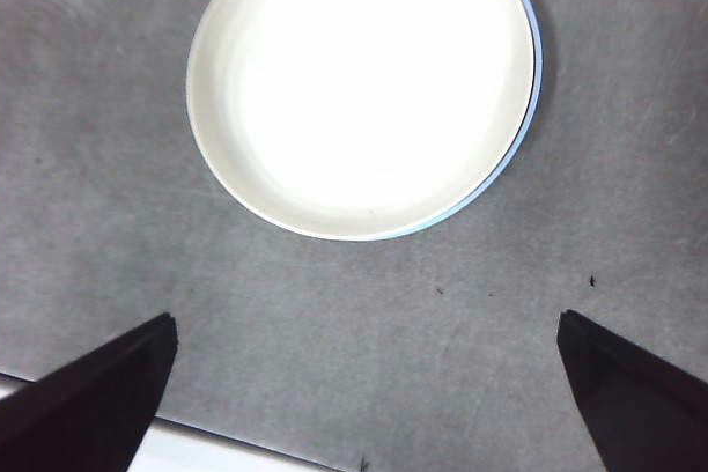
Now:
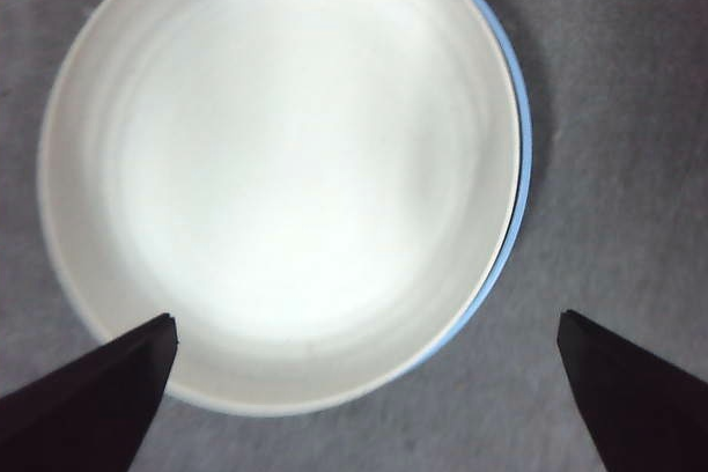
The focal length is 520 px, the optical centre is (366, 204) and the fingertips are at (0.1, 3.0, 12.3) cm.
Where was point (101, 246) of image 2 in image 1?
[220, 133]
